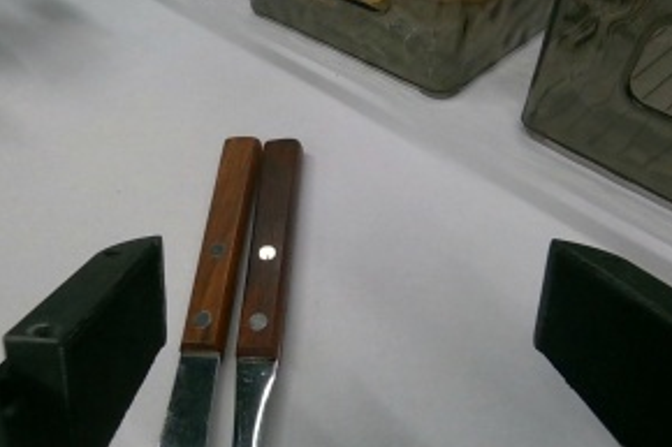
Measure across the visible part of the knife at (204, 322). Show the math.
Actual span ≈ 1.4 cm
Edges: (185, 318), (228, 327)
Span in the image = sqrt((228 - 185)^2 + (327 - 318)^2) = 44 px
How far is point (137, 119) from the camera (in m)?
0.249
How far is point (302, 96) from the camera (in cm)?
24.6
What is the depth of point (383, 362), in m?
0.152
